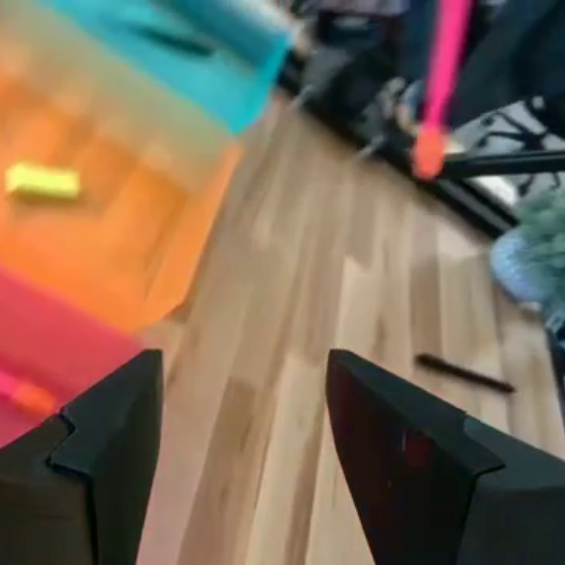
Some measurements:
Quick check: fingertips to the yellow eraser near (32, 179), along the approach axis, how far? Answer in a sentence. Measured along the approach axis, the fingertips are short of the yellow eraser near (32, 179) by 10.6 in.
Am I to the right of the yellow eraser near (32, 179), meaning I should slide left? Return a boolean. true
